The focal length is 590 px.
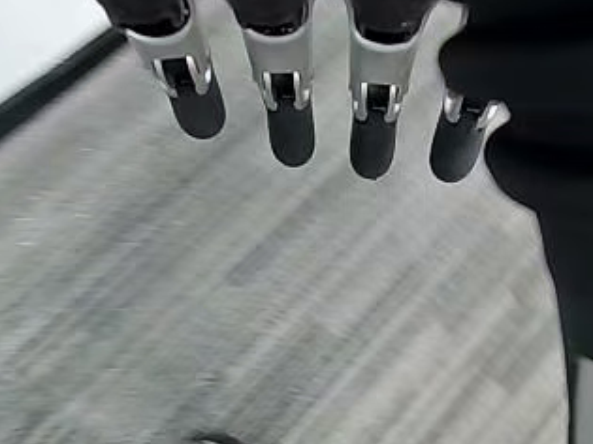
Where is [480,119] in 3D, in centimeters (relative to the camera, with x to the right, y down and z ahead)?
(4.7, -2.5, 15.2)

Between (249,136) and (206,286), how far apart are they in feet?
0.564

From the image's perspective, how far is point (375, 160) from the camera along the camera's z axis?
0.619 feet

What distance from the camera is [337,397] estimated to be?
608 mm

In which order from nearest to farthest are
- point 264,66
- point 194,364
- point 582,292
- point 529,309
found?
point 582,292, point 264,66, point 194,364, point 529,309

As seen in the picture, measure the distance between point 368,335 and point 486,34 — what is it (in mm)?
591

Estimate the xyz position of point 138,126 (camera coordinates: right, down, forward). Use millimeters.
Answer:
(-161, -95, 640)

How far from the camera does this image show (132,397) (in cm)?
56.9

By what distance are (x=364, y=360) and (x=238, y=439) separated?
6.23 inches

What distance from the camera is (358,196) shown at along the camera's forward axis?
673 millimetres

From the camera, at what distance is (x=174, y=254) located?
0.613 m

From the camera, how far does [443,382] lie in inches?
25.13

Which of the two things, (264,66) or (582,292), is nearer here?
(582,292)

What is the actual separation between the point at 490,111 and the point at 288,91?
0.175 feet

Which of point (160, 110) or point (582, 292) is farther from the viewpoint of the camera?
point (160, 110)

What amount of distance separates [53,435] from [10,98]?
1.031ft

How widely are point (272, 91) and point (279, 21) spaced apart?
3.1 centimetres

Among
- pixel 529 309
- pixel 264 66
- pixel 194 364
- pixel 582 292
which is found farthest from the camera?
pixel 529 309

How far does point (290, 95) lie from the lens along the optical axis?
16.8 centimetres

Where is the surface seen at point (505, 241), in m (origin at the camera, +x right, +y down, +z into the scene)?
(0.251, 0.024, 0.700)

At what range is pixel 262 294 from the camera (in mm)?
621

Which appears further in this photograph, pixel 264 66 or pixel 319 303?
pixel 319 303

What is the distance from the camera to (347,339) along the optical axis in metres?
0.627
